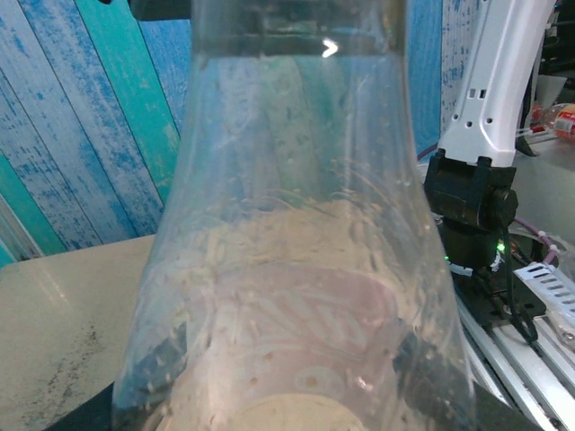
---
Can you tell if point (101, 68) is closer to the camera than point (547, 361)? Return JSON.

{"estimate": false}

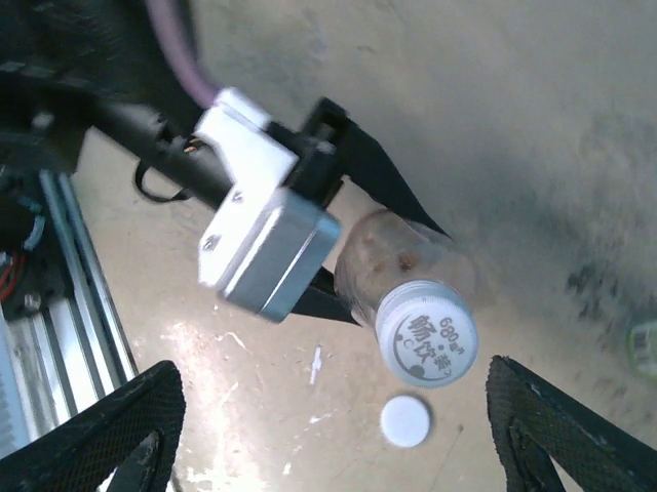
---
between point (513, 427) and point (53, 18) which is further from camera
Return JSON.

{"estimate": "point (53, 18)"}

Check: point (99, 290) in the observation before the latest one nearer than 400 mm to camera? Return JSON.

{"estimate": false}

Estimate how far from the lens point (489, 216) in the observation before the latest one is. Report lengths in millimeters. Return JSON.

{"estimate_mm": 358}

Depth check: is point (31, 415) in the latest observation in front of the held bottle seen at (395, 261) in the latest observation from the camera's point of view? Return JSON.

{"estimate": false}

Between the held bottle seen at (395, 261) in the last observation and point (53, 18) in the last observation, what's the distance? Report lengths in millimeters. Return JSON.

{"estimate_mm": 145}

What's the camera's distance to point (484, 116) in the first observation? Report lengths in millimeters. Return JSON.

{"estimate_mm": 339}

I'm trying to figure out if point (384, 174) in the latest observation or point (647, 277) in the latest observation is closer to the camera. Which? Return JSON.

{"estimate": "point (384, 174) in the latest observation"}

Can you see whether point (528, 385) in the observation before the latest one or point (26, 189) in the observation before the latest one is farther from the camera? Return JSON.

{"estimate": "point (26, 189) in the observation before the latest one"}

